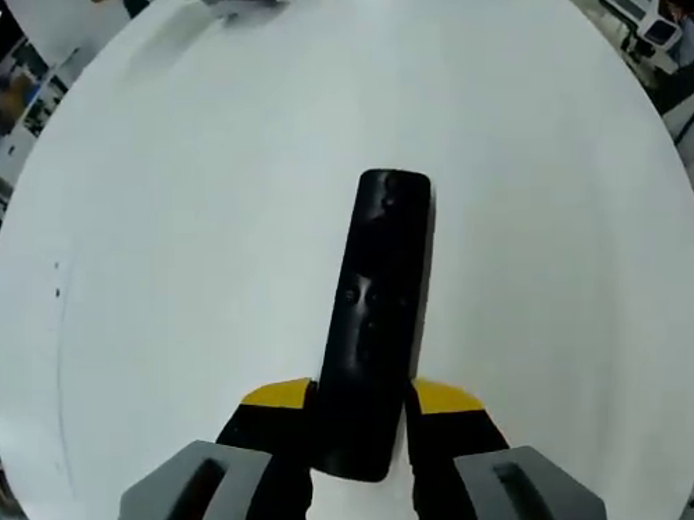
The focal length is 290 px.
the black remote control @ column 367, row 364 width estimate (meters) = 0.04
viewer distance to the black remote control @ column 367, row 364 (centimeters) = 11
